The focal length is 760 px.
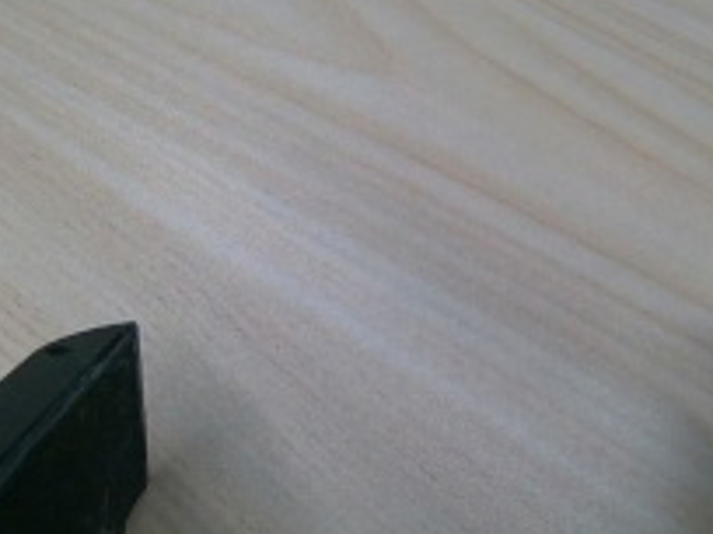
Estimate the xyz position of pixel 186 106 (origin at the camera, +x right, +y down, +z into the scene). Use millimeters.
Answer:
(-30, -28, 136)

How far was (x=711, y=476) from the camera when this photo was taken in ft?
0.326

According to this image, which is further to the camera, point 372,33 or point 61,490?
point 372,33

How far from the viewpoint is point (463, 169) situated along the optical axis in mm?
128

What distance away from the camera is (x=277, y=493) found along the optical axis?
0.099 metres

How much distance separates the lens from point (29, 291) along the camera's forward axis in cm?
11.6

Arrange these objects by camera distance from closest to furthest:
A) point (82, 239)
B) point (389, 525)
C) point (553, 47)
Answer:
point (389, 525) → point (82, 239) → point (553, 47)

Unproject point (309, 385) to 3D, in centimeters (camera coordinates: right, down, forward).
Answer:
(-0.7, 1.7, 10.7)

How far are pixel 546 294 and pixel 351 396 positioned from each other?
0.111 ft

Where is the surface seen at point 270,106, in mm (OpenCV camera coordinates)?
(-15, -28, 136)

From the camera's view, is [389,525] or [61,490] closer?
[61,490]

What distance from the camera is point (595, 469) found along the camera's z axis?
100mm

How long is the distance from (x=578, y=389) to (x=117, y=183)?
0.263ft

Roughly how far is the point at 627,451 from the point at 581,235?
0.116ft

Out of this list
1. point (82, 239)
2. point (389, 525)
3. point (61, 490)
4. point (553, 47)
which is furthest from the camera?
point (553, 47)

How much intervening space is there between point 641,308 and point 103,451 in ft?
0.258

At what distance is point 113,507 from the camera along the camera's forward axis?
8.1cm

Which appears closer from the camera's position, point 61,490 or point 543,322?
point 61,490

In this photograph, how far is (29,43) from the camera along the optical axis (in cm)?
14.5

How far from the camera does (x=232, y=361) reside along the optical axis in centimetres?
10.9

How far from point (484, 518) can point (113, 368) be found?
2.00 inches

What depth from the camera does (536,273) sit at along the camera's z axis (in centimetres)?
11.7
